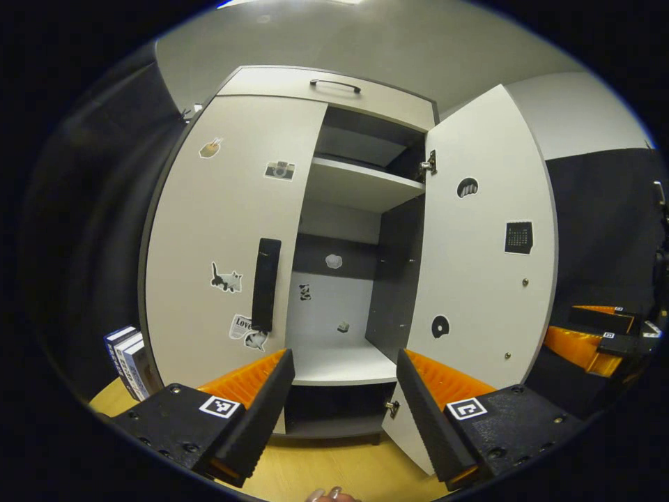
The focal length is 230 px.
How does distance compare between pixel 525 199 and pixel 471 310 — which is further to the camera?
pixel 471 310

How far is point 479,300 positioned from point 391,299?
309mm

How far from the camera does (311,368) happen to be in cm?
41.6

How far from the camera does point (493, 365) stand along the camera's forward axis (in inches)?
6.88

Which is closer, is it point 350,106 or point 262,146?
point 262,146

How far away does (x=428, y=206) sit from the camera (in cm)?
38.6

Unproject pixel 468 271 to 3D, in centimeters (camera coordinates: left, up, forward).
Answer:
(-18.1, -3.1, 26.2)

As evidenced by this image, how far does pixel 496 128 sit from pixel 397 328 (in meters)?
0.49

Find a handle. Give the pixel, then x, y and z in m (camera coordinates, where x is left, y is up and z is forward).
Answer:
[335,84], at (0.005, 0.425, 0.369)

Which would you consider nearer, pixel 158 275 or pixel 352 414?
pixel 158 275

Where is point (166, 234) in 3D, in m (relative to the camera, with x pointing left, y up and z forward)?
(0.269, 0.030, 0.283)

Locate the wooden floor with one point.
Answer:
[335, 473]

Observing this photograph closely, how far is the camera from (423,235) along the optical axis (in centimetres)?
42.2

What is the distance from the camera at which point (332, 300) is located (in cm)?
66.6

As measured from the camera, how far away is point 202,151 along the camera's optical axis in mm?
303

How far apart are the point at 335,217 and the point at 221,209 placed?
412mm

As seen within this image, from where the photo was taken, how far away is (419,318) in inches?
14.36

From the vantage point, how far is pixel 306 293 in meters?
0.65

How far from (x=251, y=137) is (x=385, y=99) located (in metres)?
0.32
